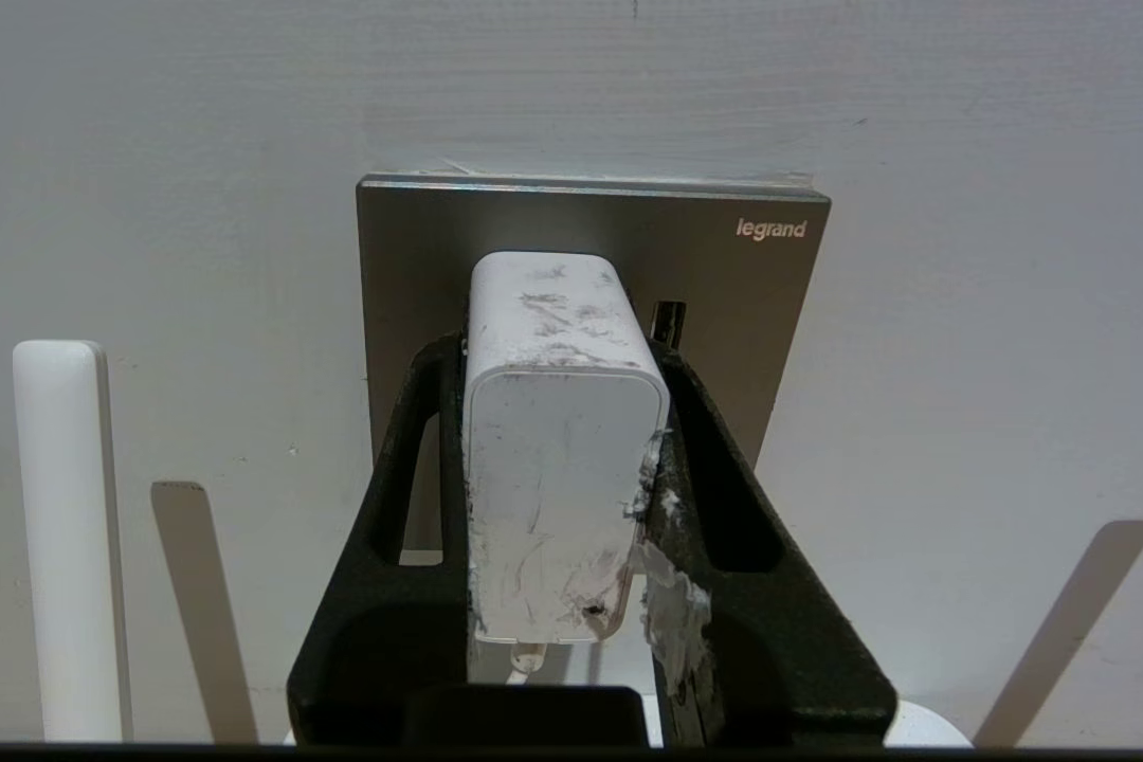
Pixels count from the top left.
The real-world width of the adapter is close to 28mm.
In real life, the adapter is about 70mm long.
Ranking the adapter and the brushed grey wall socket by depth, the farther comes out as the brushed grey wall socket.
